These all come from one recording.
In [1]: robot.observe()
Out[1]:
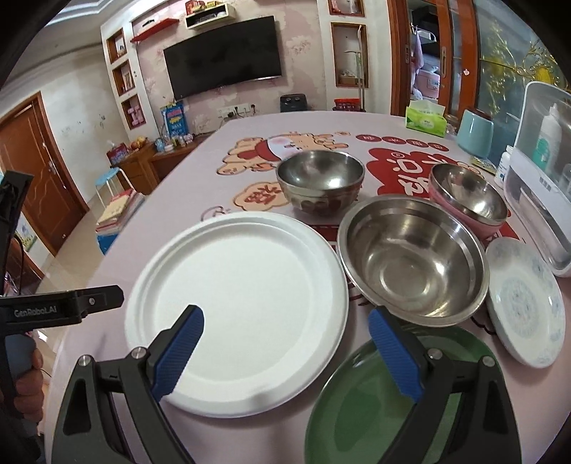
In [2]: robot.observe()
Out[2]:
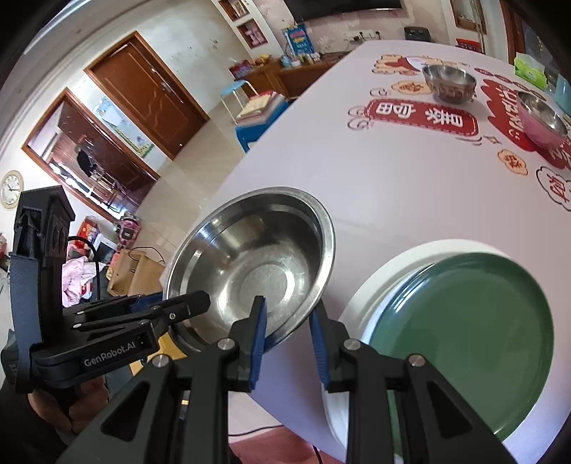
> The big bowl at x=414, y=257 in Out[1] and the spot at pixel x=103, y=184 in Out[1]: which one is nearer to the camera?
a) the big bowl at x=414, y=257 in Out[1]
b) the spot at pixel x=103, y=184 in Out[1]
a
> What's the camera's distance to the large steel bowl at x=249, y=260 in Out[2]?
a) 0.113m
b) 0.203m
b
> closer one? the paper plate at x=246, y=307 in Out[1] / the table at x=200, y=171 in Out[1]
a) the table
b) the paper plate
b
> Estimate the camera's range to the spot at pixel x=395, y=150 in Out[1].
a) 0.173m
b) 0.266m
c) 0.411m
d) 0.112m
c
